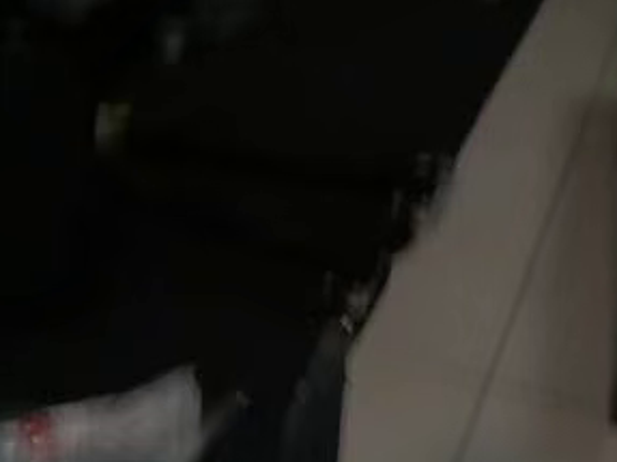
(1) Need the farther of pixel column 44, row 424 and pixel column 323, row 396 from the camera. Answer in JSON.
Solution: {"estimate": "pixel column 44, row 424"}
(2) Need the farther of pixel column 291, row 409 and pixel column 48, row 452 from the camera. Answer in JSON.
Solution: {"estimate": "pixel column 48, row 452"}
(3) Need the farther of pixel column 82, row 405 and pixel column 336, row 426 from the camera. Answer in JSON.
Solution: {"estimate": "pixel column 82, row 405"}
